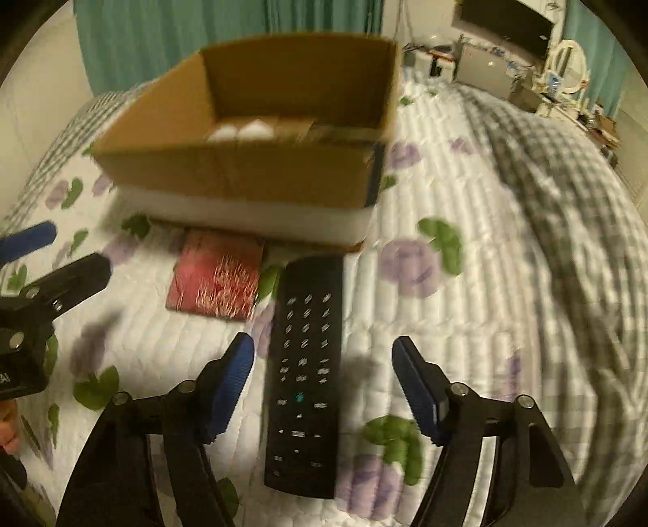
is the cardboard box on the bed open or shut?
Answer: The box is open at the top.
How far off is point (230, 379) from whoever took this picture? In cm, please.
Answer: around 8.4 cm
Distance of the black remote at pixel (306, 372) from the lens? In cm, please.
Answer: around 12.9 cm
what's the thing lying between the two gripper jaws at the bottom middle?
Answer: It's a remote control with rows of small buttons.
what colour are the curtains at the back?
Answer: They're teal.
